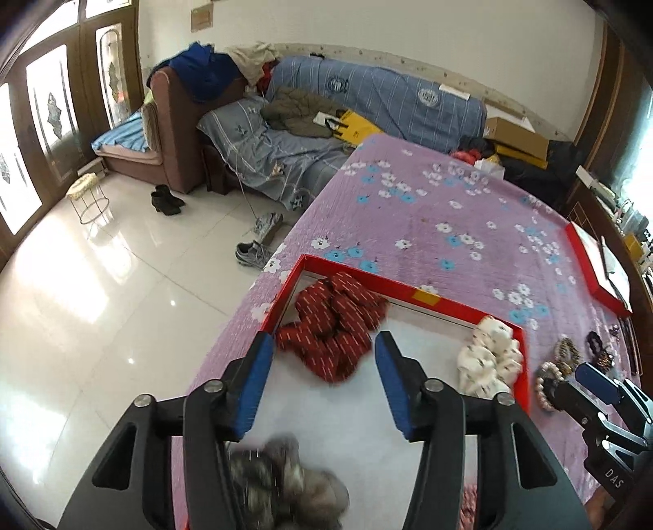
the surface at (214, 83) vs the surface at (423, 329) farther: The surface at (214, 83).
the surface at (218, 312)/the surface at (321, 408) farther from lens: The surface at (218, 312).
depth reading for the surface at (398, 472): 14.5 centimetres.
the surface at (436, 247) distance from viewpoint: 31.8 centimetres.
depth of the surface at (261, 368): 10.4 centimetres.
